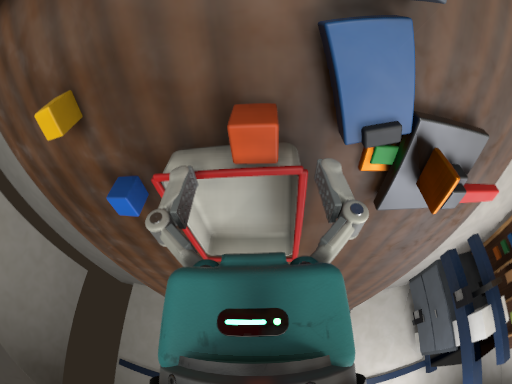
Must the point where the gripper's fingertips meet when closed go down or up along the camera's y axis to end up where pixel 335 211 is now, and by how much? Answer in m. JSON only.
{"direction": "down", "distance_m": 0.022}

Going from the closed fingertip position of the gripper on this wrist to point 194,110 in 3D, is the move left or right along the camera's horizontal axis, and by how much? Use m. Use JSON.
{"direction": "left", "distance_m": 0.041}

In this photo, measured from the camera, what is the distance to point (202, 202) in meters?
0.20

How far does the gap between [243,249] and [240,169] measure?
0.433ft

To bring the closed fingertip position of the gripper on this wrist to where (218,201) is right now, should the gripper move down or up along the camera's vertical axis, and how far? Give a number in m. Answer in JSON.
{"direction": "down", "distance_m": 0.022}

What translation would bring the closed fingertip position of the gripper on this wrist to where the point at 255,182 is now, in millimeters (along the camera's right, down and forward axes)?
(0, 4, 57)

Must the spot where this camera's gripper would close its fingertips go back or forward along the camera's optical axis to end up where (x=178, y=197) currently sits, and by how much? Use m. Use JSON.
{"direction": "back", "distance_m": 0.021}

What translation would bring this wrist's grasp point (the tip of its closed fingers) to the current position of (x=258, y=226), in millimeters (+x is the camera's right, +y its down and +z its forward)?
(3, 50, 108)

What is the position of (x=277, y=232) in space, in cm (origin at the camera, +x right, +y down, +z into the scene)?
(2.5, 4.6, 23.5)

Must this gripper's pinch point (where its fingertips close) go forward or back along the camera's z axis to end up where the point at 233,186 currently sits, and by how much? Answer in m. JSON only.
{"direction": "forward", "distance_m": 0.062}

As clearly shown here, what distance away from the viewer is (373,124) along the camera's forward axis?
0.11 metres

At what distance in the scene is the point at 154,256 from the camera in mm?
330

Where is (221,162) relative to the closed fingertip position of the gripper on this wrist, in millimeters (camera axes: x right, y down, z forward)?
(-22, -7, 15)

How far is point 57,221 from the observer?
7.152ft

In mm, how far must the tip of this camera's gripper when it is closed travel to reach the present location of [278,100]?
49

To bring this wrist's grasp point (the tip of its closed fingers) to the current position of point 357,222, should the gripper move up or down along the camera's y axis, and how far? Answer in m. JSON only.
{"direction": "down", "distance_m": 0.026}

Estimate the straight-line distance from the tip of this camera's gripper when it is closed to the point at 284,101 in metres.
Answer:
0.05

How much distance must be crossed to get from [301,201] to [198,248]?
12.2cm

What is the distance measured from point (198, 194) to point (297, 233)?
0.10 meters

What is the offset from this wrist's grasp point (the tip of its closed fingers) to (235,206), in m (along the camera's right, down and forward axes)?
(-0.019, 0.027, 0.083)
